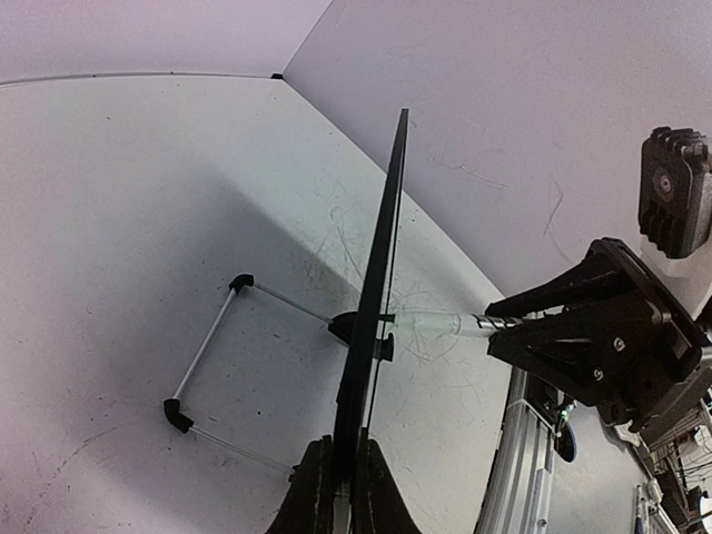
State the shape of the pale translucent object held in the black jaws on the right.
A thin cylinder
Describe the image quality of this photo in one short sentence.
The image is grainy, with muted colours.
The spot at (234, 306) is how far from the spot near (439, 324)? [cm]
21.7 cm
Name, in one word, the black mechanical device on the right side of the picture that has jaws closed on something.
Gripper
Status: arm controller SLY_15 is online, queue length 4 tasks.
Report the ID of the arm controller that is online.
SLY_15
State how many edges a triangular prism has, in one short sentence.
A triangular prism has nine edges.
